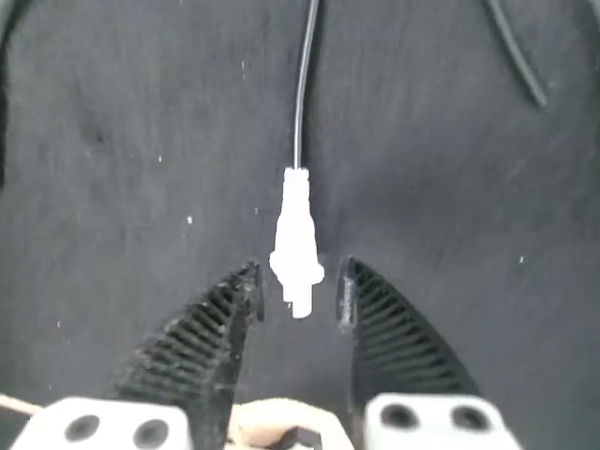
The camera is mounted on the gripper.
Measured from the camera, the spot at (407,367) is 9 centimetres away.
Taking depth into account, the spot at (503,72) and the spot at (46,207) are 17 centimetres apart.
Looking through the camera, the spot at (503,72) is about 13 centimetres away.
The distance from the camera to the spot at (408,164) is 15 centimetres.
